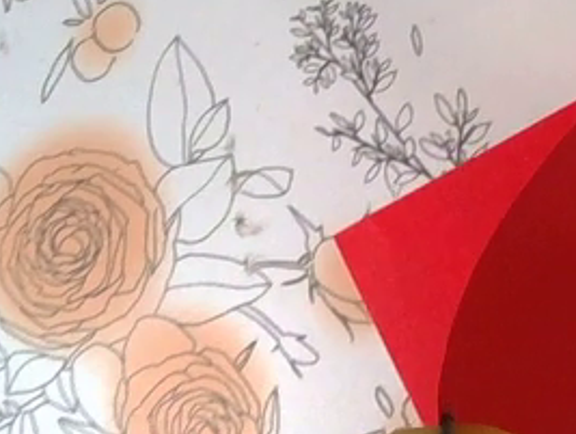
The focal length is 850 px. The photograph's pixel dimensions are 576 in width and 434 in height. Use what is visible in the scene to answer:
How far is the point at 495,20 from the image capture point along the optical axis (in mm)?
148

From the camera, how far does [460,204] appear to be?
5.67 inches

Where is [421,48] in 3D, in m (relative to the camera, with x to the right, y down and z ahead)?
(0.025, -0.031, 0.152)

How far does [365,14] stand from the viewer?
0.515ft

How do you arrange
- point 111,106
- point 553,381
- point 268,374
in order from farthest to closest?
point 111,106
point 268,374
point 553,381

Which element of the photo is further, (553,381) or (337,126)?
(337,126)

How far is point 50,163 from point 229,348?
0.175 feet

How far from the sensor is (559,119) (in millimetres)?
141

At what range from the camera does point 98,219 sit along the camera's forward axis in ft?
0.554

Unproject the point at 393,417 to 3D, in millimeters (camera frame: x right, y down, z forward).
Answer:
(18, 33, 143)

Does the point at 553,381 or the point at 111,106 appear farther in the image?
the point at 111,106

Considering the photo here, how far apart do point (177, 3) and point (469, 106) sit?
6.4 cm

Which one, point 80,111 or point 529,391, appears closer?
point 529,391

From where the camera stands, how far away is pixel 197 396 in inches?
6.13

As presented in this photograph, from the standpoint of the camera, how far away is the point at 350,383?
0.480 ft

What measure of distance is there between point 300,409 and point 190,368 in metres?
0.022

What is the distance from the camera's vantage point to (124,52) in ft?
0.570

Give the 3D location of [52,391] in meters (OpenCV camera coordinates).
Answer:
(-0.042, 0.031, 0.166)

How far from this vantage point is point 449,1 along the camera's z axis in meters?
0.152

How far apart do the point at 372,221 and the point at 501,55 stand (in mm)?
38

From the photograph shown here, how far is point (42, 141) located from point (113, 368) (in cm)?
4.8

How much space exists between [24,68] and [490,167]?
0.099 metres

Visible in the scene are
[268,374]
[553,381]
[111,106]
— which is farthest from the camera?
[111,106]
